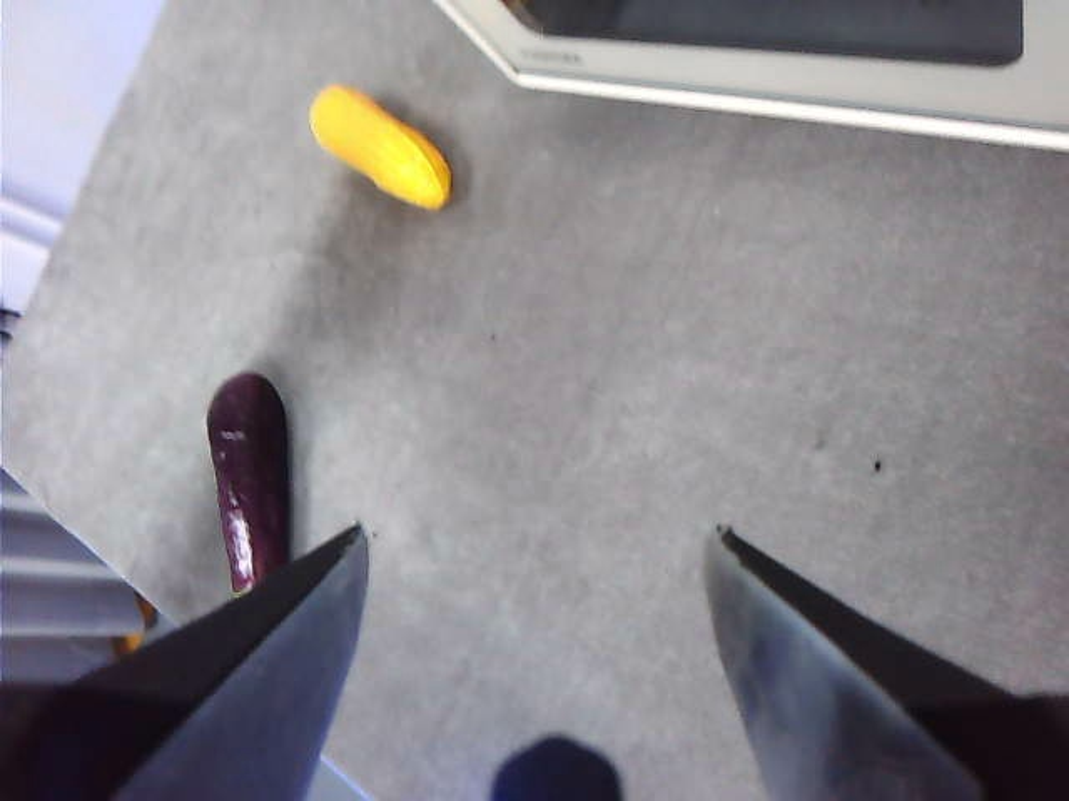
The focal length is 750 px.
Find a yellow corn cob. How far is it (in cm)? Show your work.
Location: (381, 149)
Endpoints: (364, 174), (401, 121)
Size in pixels = sqrt((401 - 364)**2 + (174 - 121)**2) = 65 px
Real size ~ 4.0 cm
Depth = focal length * real size / size in pixels = 750 * 4.0 / 65 = 46.2 cm
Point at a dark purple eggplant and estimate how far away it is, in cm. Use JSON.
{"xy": [248, 476], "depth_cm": 45.7}
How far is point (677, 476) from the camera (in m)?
0.353
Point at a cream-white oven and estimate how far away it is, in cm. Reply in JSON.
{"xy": [750, 75], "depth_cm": 32.8}
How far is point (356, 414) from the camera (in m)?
0.469
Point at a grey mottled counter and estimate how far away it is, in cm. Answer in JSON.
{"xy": [670, 367], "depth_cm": 36.7}
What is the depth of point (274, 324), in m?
0.529
